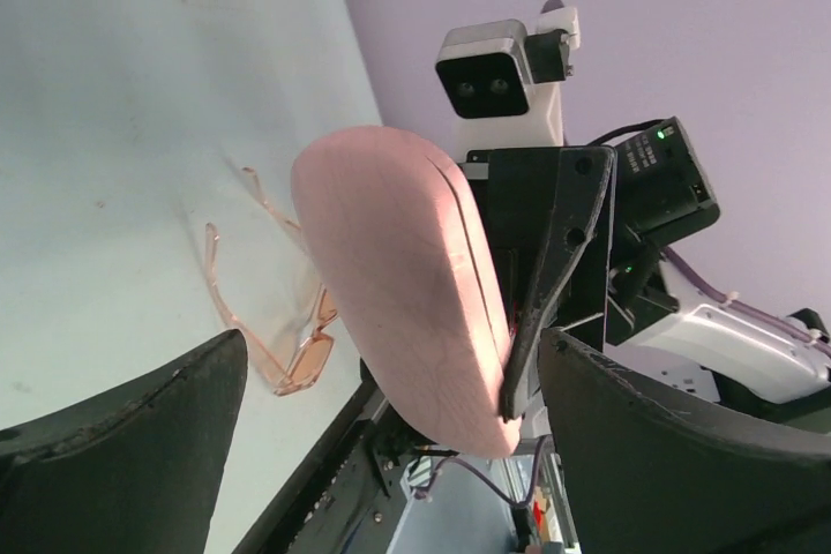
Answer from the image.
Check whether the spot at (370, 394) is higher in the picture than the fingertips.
No.
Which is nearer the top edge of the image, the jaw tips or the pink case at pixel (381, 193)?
The pink case at pixel (381, 193) is nearer the top of the image than the jaw tips.
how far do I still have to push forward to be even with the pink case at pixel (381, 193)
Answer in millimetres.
Looks like 27mm.
